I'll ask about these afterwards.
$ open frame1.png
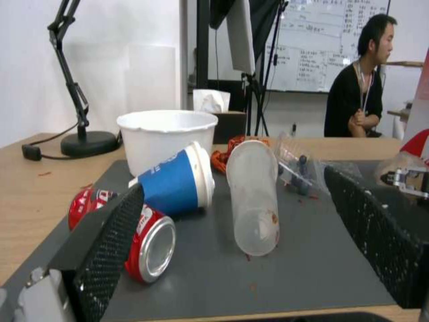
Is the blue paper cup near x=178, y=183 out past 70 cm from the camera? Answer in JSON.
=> {"answer": false}
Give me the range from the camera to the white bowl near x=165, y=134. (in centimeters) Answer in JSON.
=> {"answer_cm": 40.5}
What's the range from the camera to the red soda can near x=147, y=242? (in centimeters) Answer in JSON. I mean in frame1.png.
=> {"answer_cm": 22.6}
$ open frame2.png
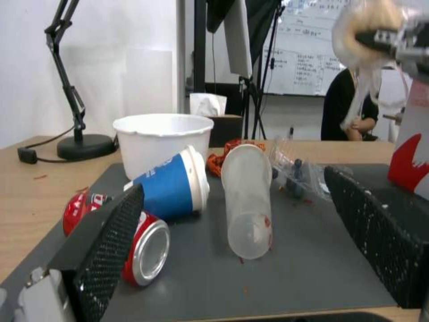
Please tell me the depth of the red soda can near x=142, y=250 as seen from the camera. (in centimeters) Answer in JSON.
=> {"answer_cm": 23.0}
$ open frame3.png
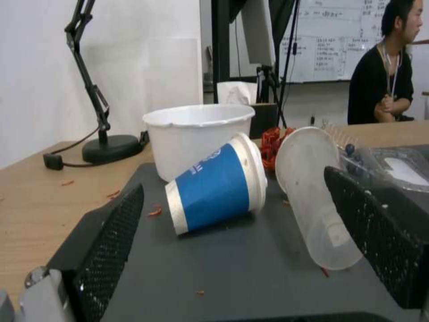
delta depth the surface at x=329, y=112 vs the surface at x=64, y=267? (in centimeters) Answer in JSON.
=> {"answer_cm": 276.7}
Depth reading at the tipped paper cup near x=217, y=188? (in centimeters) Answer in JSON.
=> {"answer_cm": 26.4}
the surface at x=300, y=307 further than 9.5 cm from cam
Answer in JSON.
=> {"answer": true}
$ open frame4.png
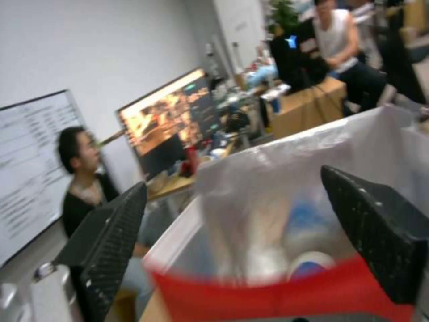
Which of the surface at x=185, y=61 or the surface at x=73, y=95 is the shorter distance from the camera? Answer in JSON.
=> {"answer": "surface at x=73, y=95"}
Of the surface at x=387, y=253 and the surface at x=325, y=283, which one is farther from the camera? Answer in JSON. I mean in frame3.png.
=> {"answer": "surface at x=325, y=283"}
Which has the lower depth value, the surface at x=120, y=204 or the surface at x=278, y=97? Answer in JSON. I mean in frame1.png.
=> {"answer": "surface at x=120, y=204"}
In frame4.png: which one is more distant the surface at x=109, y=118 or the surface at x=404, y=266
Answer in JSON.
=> {"answer": "surface at x=109, y=118"}
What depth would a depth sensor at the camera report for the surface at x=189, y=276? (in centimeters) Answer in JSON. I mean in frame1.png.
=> {"answer_cm": 25.2}
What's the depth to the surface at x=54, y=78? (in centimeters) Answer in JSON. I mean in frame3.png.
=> {"answer_cm": 68.6}
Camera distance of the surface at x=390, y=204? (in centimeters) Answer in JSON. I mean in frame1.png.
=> {"answer_cm": 8.1}
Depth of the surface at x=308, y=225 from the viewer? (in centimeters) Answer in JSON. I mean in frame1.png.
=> {"answer_cm": 34.6}
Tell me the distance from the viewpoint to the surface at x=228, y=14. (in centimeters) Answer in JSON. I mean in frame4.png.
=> {"answer_cm": 500.8}
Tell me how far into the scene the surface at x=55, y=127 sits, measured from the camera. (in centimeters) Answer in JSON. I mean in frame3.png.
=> {"answer_cm": 71.9}
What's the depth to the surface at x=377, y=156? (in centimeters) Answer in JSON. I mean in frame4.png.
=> {"answer_cm": 29.7}
